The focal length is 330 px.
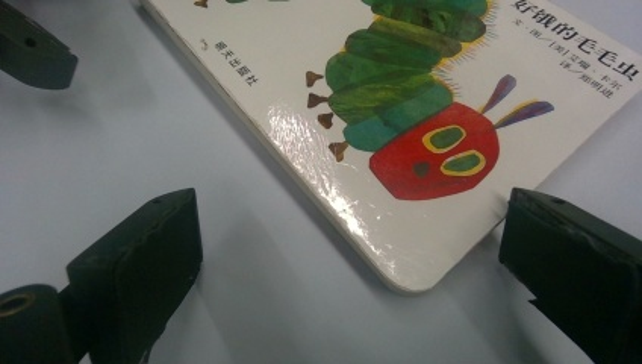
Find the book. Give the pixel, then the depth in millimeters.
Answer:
[394, 97], 106 millimeters

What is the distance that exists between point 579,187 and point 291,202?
0.300 feet

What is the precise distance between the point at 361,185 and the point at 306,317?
0.039 metres

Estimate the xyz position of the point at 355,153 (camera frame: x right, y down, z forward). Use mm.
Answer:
(10, -8, 97)

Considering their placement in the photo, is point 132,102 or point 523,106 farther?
point 132,102

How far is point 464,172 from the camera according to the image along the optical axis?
0.094 meters

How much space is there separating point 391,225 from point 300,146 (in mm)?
35

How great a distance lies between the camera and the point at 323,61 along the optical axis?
0.117 meters

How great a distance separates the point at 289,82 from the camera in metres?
0.110

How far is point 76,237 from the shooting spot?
103 mm

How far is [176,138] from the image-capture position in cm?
12.0

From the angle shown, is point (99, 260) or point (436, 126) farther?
point (436, 126)

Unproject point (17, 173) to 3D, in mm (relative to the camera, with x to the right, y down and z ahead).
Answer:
(-107, -3, 115)

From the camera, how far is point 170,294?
7.1 centimetres

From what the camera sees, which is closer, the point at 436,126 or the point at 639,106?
the point at 436,126

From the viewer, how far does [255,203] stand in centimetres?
10.7

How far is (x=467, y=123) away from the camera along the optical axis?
10.2cm
